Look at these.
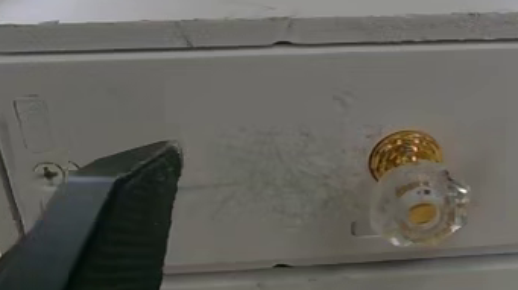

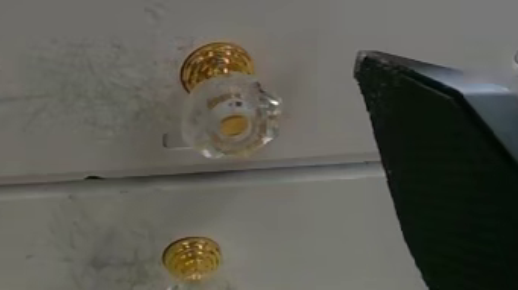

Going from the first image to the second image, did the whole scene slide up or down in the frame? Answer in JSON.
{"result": "up"}
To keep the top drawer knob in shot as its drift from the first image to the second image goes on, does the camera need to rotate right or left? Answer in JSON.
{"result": "left"}
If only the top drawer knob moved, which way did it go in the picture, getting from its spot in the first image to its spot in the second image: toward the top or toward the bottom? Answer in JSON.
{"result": "toward the top"}
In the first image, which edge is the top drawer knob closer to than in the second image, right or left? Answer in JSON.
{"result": "right"}
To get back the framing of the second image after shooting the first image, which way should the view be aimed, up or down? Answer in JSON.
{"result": "down"}
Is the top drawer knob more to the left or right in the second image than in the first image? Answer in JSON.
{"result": "left"}
